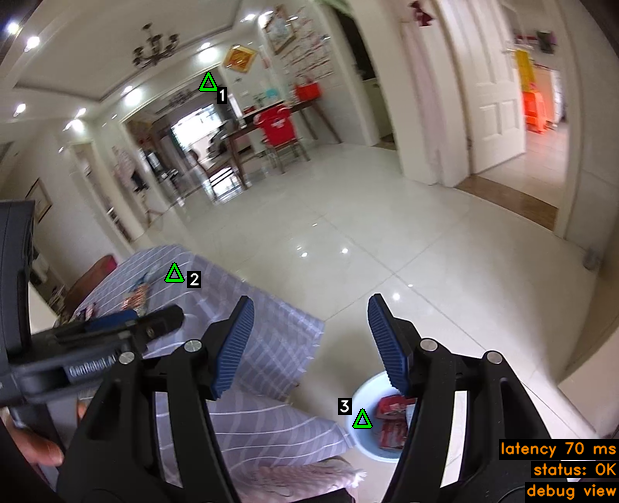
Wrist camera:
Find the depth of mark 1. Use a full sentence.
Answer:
In this image, the depth of mark 1 is roughly 3621 mm.
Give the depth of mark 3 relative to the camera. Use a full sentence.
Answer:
Measured from the camera, mark 3 is 476 mm away.
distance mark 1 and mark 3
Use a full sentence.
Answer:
A straight line from mark 1 to mark 3 would be 5178 mm long.
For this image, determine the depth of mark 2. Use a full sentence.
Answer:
In camera coordinates, mark 2 has a depth of 304 mm.
